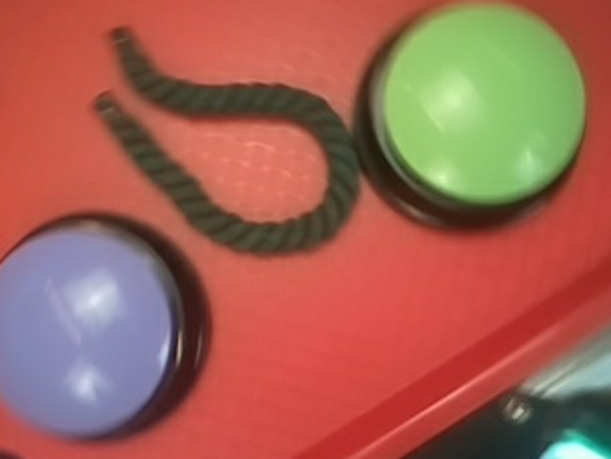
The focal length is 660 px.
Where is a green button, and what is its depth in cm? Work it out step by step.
Position in the image: (481, 97)
Opposite edges: (388, 55), (576, 149)
Span in the image = sqrt((576 - 388)^2 + (149 - 55)^2) = 210 px
Real span: about 7.4 cm
Depth = focal length * real span / span in the image = 660 * 7.4 / 210 = 23.3 cm
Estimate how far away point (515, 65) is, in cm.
22.7
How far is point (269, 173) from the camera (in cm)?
26.5
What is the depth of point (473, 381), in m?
0.243
